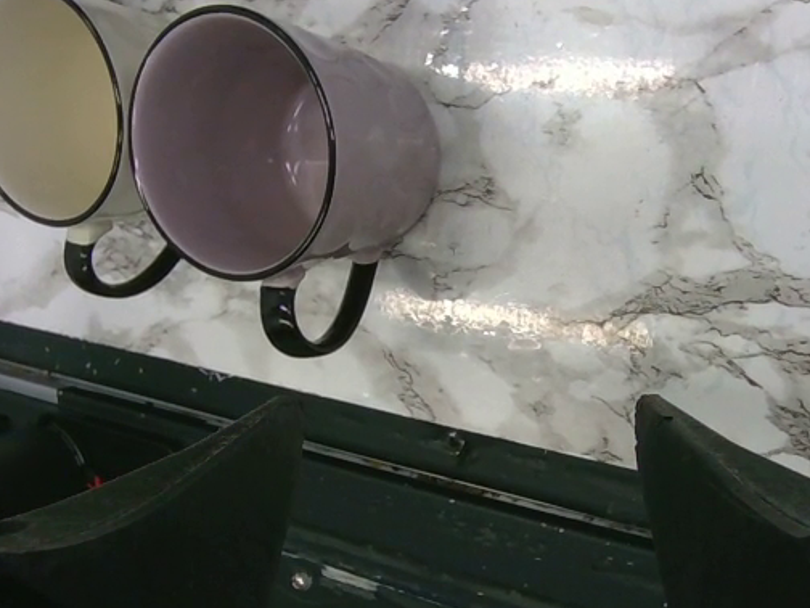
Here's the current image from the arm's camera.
The handle at <283, 333> is located 4.3 in from the end effector's fingertips.
Along where the gripper points, the separation between its tips and the mug at <283, 145> is 6.7 in.
Relative to the end effector, the mug at <283, 145> falls on the left.
